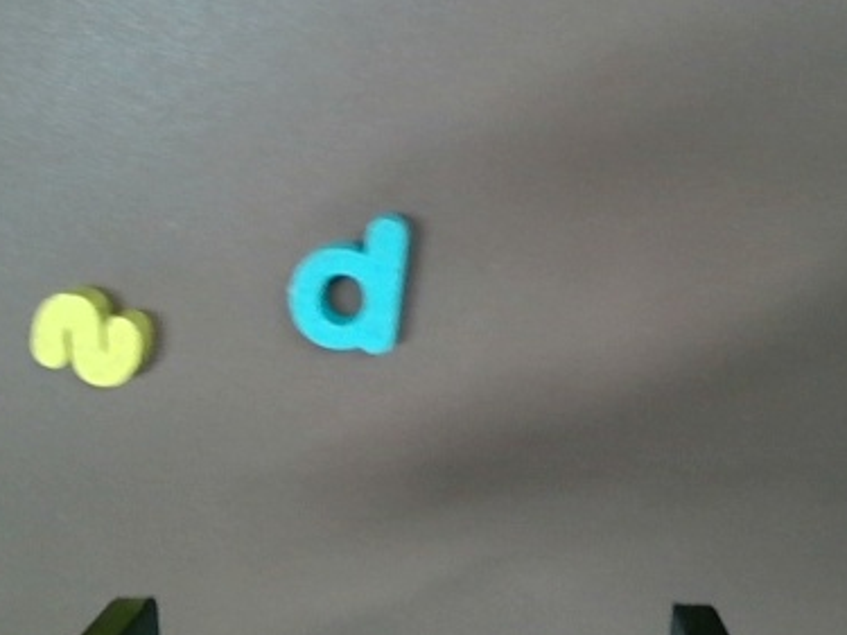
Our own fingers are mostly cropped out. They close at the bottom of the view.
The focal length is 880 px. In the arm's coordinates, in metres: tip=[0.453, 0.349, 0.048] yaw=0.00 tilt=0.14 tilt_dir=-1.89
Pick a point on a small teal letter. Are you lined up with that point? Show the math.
Small teal letter: at (376, 267)
Where the gripper would land: (444, 489)
Error right in the image: about -0.014 m
Error up in the image: about 0.058 m
Image right, in the arm's axes = (cos(yaw), sin(yaw)) = (cos(0.00), sin(0.00)) = (1.000, 0.000)
Image up, in the arm's axes = (-sin(yaw), cos(yaw)) = (0.000, 1.000)
Move = error right * image right + error up * image up = -0.014 * (1.000, 0.000) + 0.058 * (0.000, 1.000) = (-0.014, 0.058) m
New position = tip + move = (0.453, 0.349) + (-0.014, 0.058) = (0.439, 0.407) m
Length of the move = sqrt((-0.014)^2 + 0.058^2) = 0.060 m
Lined up (within 0.02 m)? 0.060 >= 0.02, so no
